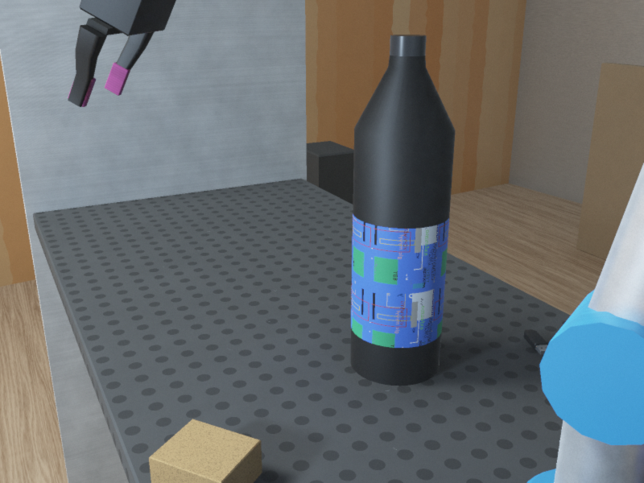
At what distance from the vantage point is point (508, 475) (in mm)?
507

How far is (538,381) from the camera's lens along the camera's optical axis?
2.073ft

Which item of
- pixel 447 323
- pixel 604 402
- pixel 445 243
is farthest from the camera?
pixel 447 323

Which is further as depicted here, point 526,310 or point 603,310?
point 526,310

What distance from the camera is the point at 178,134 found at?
3.952 feet

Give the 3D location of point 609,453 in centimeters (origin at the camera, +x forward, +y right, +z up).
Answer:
(37.7, 16.2, -12.0)

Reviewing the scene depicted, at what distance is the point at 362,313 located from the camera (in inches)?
24.30

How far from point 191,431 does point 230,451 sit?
1.59 inches

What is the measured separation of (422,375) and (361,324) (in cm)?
7.5

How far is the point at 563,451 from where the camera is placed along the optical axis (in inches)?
15.97

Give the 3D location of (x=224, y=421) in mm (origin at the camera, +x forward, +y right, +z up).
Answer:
(571, -83, -154)

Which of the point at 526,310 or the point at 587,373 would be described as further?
the point at 526,310

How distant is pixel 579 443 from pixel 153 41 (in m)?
0.979

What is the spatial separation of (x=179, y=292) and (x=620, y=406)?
57.6 cm

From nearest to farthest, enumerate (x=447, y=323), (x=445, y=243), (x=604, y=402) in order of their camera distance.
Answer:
1. (x=604, y=402)
2. (x=445, y=243)
3. (x=447, y=323)

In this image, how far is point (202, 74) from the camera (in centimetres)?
119.2

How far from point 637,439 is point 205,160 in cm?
100.3

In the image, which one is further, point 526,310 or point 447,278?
point 447,278

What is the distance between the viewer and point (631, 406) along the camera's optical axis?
350mm

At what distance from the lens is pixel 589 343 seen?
1.160 feet

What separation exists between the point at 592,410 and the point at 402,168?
0.842 ft

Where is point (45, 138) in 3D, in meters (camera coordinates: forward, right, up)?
(1.103, -0.457, 0.171)

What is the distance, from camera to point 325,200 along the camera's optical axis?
119.9 centimetres
